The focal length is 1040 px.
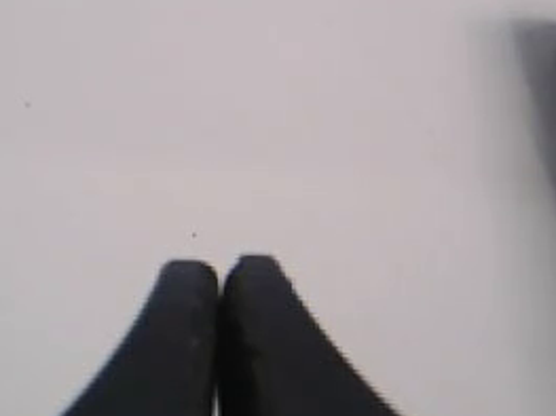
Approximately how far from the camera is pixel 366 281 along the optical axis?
384 mm

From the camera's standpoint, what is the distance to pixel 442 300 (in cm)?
38.0

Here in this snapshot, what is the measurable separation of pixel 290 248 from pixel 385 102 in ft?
0.362

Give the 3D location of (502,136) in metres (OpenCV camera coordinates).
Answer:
(0.097, -0.032, 0.460)

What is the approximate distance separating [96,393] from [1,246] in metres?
0.306

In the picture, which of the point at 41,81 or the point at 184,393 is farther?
the point at 41,81

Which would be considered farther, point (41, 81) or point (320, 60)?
point (320, 60)

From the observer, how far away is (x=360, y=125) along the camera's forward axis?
457 mm

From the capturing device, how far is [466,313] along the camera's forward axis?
376mm

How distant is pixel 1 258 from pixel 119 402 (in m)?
0.304

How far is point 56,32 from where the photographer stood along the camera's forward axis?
495 millimetres

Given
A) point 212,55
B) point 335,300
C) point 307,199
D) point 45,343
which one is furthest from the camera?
point 212,55

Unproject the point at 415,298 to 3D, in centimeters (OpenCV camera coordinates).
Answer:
(4.8, 3.2, 37.9)

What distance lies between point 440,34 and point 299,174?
0.141 metres

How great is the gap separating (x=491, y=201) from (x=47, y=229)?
17.6 cm

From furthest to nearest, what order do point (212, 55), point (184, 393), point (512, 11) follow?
point (512, 11) → point (212, 55) → point (184, 393)

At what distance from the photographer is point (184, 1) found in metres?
0.528

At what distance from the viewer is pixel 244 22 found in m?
0.518

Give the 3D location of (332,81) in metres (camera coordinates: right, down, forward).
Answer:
(0.026, -0.059, 0.483)

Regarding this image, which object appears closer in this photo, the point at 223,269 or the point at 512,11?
the point at 223,269

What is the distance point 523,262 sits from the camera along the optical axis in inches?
15.71

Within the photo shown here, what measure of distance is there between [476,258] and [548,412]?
0.228 ft

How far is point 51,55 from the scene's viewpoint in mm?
478
